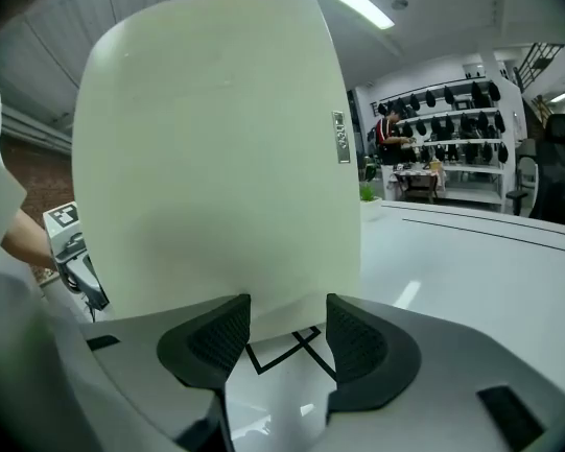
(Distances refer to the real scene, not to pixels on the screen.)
| line length the spot at pixel [387, 257] to the spot at pixel [420, 253] | 2.0in |
| the spot at pixel [381, 110] camera depth | 80.1in |
| range offset the spot at pixel [396, 174] behind the spot at pixel [432, 170] | 14.4in |
| closer to viewer the spot at pixel [277, 348] vs the spot at pixel [387, 257] | The spot at pixel [277, 348] |
